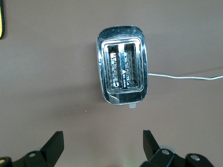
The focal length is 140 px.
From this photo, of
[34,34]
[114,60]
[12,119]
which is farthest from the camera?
[12,119]

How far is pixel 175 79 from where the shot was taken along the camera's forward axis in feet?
2.018

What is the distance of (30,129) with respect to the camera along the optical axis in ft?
2.133

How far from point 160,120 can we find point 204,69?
0.311 meters

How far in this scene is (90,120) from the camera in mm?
644

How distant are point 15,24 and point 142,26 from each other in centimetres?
54.3

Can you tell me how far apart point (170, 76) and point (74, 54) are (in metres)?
0.441

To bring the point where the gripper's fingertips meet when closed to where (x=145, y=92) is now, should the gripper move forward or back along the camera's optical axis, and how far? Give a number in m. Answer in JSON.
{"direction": "forward", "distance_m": 0.281}

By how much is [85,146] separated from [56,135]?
0.595 meters

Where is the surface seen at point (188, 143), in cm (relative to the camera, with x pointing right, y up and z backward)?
(38.1, -29.6, -66.7)

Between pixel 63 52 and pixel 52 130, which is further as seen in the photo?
pixel 52 130

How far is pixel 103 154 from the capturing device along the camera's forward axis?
2.214ft

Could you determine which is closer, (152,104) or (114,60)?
(114,60)

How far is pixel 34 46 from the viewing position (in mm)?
586

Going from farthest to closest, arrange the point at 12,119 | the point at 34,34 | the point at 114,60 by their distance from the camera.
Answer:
1. the point at 12,119
2. the point at 34,34
3. the point at 114,60

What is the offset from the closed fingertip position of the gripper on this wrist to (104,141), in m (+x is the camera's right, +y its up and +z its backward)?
(-0.031, -0.224, -0.500)

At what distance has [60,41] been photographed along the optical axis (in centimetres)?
58.3

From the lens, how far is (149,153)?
0.122 metres

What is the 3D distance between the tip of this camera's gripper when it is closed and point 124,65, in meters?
0.301

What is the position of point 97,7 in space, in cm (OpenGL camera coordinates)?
(-6.3, 32.3, -56.2)

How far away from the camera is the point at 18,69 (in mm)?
601

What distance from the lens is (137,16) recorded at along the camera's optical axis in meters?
0.569

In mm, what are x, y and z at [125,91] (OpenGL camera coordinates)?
(44, -23, -441)

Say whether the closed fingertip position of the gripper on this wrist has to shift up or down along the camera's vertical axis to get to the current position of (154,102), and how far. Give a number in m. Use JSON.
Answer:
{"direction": "down", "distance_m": 0.029}

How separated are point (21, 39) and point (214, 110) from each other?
942 mm

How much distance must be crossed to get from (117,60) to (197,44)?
399 mm
